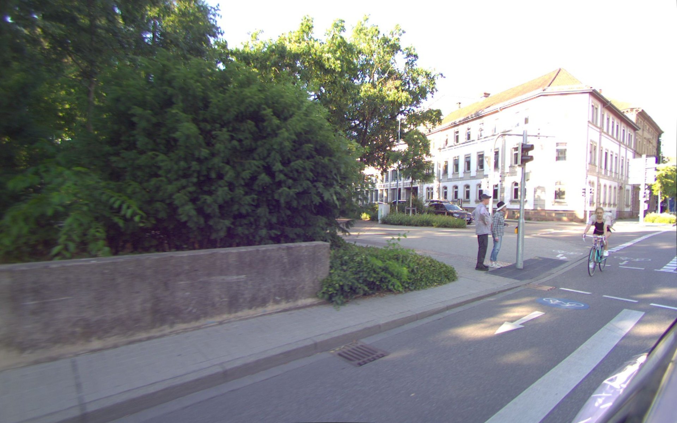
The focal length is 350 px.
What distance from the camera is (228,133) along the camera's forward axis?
16.4 feet

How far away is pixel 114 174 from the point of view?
5120 mm

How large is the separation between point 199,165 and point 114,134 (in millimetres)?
1650

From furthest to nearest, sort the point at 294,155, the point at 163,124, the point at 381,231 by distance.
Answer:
the point at 381,231, the point at 294,155, the point at 163,124

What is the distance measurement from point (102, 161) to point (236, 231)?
2.03 metres

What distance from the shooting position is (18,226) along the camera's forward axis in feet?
14.9

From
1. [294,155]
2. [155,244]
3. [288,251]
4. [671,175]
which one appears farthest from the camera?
[671,175]

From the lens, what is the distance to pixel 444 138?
51022mm

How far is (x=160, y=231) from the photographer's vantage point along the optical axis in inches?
203

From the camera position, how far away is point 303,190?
18.8ft

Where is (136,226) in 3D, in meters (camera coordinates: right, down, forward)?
(-2.73, 0.26, 4.83)

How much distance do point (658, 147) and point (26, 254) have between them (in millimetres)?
83176

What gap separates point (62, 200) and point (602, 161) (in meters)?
44.7

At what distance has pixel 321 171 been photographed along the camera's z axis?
598 cm

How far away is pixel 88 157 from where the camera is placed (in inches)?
189

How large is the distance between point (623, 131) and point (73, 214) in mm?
55031

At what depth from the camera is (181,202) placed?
14.9ft

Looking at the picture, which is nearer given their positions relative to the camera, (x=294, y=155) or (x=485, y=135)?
(x=294, y=155)

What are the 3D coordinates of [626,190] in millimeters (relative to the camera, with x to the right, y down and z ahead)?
(37554, -2135, 44975)

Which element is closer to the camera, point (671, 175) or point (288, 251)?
point (288, 251)

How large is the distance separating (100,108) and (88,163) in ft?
2.46

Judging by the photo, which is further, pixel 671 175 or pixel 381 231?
pixel 671 175

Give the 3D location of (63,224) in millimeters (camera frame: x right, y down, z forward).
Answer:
(-3356, 206, 4348)
